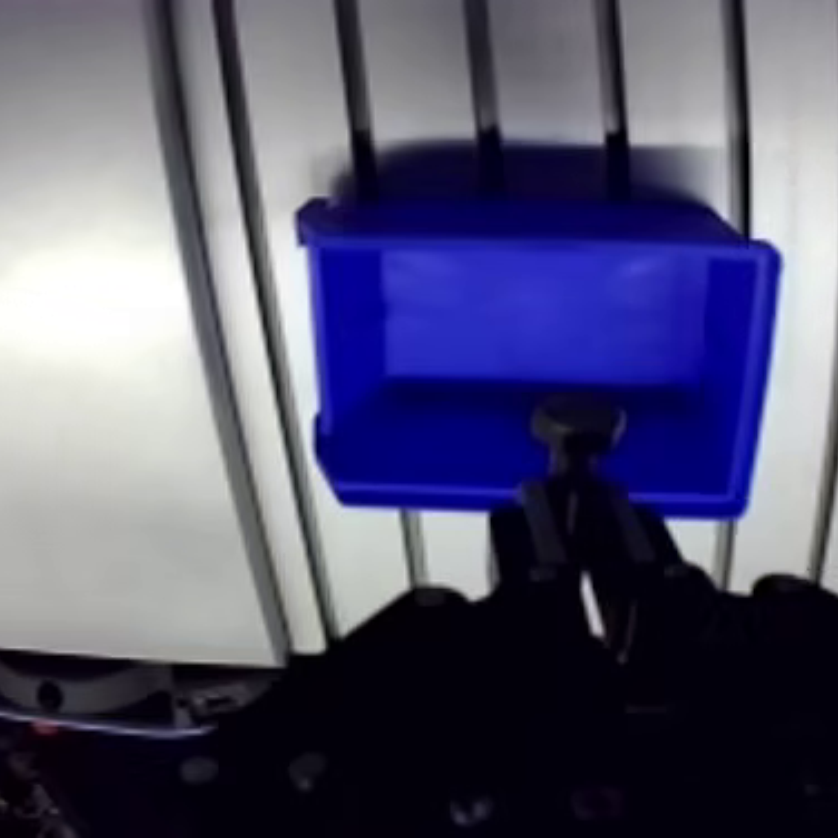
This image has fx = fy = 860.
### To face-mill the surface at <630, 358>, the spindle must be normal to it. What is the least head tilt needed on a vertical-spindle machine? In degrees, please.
About 2°

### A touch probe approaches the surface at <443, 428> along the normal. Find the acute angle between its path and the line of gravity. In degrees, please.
About 81°

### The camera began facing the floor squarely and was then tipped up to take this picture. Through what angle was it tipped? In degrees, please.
About 26°

